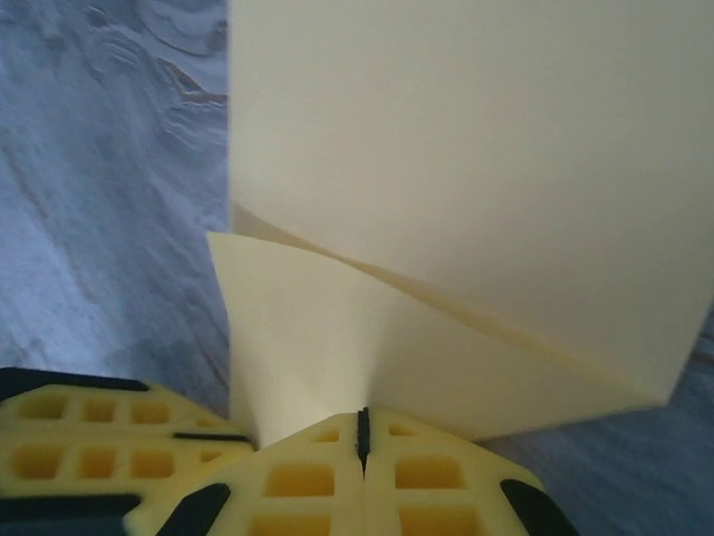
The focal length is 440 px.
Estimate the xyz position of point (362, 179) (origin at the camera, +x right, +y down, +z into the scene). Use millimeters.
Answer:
(1, -17, 85)

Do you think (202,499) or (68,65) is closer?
(202,499)

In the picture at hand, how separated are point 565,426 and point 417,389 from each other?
0.03 m

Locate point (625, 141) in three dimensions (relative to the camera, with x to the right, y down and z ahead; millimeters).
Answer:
(35, -17, 57)

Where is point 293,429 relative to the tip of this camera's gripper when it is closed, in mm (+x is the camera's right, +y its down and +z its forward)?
(-18, 6, 18)

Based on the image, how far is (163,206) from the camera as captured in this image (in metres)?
0.13

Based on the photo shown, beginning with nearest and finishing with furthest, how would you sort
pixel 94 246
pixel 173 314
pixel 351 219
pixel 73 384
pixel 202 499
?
1. pixel 202 499
2. pixel 351 219
3. pixel 73 384
4. pixel 173 314
5. pixel 94 246

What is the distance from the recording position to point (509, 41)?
6.4 centimetres

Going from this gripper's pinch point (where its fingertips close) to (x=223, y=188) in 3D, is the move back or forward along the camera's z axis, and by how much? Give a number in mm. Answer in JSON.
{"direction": "forward", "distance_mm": 20}

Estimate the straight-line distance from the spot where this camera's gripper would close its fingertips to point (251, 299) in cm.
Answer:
4.4

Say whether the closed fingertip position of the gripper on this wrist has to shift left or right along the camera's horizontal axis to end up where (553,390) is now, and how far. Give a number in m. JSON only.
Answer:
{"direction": "right", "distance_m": 0.030}

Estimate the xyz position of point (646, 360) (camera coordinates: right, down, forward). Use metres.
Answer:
(0.040, 0.013, 0.061)

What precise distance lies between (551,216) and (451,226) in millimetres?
17

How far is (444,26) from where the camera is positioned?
0.07 meters

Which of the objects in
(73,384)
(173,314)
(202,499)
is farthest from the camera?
(173,314)

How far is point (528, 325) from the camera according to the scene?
70 mm

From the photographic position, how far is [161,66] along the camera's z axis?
120 millimetres

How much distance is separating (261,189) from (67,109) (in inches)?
4.51

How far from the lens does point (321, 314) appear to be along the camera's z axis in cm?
9.7

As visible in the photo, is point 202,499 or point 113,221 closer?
point 202,499

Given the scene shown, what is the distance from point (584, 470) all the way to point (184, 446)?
93 millimetres

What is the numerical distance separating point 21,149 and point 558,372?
24.7 cm

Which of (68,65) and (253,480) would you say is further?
(68,65)

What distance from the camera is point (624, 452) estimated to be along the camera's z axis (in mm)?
65

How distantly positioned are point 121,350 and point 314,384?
0.11 meters

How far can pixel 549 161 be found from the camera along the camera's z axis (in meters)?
0.06

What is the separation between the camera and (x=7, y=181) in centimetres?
22.8
